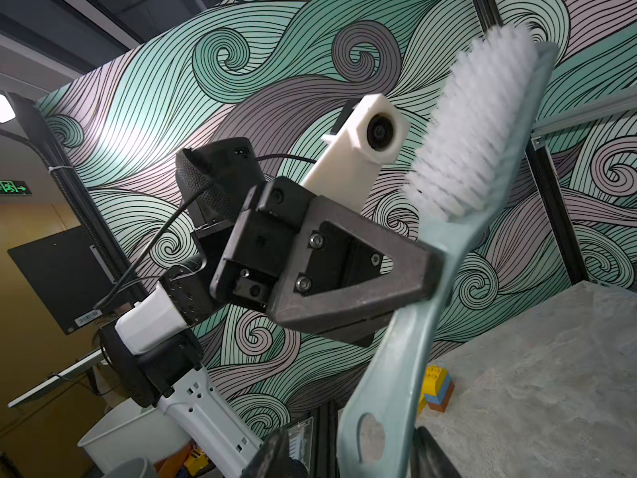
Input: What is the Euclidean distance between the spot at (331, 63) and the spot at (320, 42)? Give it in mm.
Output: roughly 49 mm
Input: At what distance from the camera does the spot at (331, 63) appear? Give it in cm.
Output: Its depth is about 63.7 cm.
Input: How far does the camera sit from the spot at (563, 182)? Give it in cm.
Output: Approximately 61.1 cm.
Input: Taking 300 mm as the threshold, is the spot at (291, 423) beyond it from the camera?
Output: yep
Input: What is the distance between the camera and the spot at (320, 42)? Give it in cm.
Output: The spot at (320, 42) sits about 62.9 cm away.
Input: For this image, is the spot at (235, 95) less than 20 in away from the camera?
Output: nope
